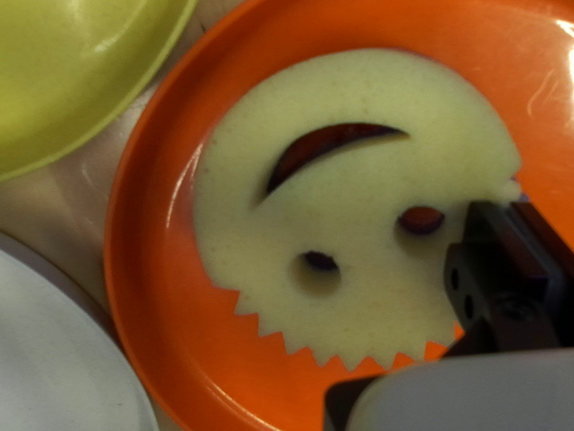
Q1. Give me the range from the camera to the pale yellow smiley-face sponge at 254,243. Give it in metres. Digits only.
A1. 0.171

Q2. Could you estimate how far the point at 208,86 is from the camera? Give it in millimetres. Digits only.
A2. 189

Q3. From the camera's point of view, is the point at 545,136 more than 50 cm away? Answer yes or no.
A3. No.

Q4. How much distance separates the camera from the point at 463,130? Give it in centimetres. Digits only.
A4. 14.5

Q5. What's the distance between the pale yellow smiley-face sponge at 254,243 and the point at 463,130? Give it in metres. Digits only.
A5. 0.070

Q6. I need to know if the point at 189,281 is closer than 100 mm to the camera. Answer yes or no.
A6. No.

